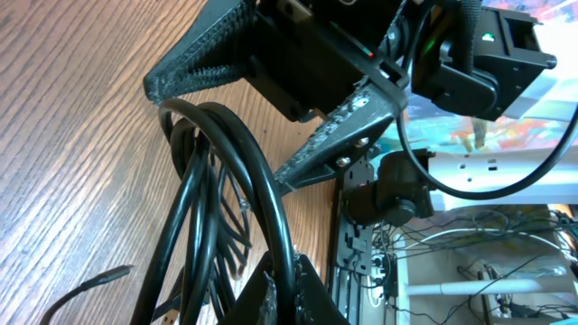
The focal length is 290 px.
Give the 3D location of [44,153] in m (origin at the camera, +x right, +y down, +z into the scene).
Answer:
(-0.257, -0.009, 0.304)

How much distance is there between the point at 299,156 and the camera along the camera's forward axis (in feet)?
0.428

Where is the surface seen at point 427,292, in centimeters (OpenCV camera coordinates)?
(77.2, 72.5, 163.4)

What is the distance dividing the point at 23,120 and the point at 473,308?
94.26 inches

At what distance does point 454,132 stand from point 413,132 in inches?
5.86

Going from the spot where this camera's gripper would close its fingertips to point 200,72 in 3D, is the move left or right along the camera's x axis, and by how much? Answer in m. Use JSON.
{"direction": "left", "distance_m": 0.048}

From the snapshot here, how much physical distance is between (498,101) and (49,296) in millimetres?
419

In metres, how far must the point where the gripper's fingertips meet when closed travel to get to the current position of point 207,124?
0.052

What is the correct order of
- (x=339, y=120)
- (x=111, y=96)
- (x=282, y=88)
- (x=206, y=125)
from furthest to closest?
(x=111, y=96), (x=282, y=88), (x=339, y=120), (x=206, y=125)

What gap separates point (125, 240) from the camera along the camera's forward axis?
12.44 inches

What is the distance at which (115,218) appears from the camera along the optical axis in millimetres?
318

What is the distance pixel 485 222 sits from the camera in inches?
50.57

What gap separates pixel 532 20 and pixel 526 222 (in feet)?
3.988

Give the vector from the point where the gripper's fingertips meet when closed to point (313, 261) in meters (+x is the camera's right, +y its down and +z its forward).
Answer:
(0.037, 0.113, 0.342)

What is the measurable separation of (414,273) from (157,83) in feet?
6.394

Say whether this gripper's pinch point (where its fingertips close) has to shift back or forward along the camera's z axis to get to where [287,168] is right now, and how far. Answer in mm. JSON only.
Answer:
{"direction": "forward", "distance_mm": 34}

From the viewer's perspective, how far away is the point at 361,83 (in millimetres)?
147

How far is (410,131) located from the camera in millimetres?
1157

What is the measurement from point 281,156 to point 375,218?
172 mm

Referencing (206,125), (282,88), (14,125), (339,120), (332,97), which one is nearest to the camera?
(206,125)

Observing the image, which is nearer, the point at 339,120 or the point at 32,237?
the point at 339,120

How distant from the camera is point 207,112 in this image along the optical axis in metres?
0.093

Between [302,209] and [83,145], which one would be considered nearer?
[83,145]

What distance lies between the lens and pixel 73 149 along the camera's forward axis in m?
0.320

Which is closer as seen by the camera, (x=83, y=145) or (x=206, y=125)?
(x=206, y=125)

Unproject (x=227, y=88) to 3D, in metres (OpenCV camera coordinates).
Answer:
(-0.099, -0.117, 0.463)

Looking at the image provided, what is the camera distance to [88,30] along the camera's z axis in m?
0.377
